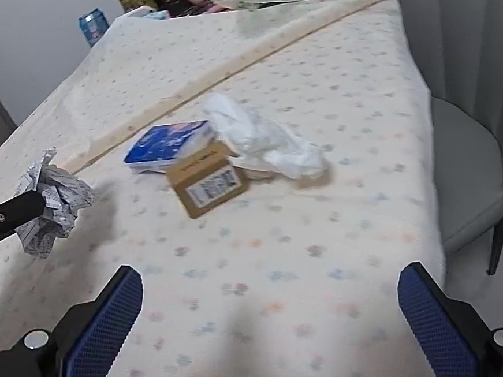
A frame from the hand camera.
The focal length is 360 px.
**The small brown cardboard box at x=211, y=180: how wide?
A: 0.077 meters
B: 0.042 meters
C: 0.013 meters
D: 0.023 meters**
B

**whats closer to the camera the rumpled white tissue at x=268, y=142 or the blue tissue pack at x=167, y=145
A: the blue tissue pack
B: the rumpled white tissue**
B

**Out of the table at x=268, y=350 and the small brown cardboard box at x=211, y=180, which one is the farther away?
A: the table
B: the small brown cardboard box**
B

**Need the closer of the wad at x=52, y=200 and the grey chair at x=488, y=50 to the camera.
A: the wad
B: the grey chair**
A

